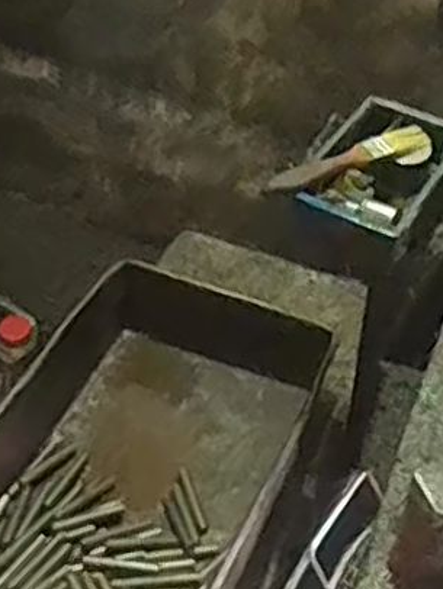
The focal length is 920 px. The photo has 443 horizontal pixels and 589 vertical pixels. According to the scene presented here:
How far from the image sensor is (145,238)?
2.089m

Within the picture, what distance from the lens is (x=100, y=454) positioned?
40.94 inches

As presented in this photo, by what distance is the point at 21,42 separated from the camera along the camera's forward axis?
1924mm

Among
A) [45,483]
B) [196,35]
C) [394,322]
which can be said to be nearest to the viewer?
[45,483]

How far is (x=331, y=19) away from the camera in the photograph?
1.499m

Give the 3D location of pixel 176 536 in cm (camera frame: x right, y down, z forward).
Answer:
(-4.6, 24.9, 96.9)

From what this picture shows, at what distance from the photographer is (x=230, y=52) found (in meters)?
1.617

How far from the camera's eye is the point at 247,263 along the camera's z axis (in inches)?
49.70

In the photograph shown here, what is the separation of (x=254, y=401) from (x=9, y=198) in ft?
4.375

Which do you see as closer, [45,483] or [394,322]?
[45,483]

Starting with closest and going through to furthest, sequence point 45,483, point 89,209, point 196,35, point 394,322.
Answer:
point 45,483 < point 394,322 < point 196,35 < point 89,209

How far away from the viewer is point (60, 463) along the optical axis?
3.346ft

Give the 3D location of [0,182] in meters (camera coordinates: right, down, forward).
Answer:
(-0.538, -0.276, 2.251)

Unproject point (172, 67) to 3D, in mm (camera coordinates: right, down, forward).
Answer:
(-95, -440, 1758)

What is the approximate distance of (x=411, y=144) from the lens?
0.757m

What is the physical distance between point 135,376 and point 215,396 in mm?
99

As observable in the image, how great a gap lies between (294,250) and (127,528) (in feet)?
3.045

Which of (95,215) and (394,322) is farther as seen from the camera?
(95,215)

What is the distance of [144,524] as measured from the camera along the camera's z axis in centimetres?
97.9

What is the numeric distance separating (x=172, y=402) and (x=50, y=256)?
1234 millimetres

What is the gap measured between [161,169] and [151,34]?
0.339 metres

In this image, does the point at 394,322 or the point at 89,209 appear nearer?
the point at 394,322

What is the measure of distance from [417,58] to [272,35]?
25.9 cm
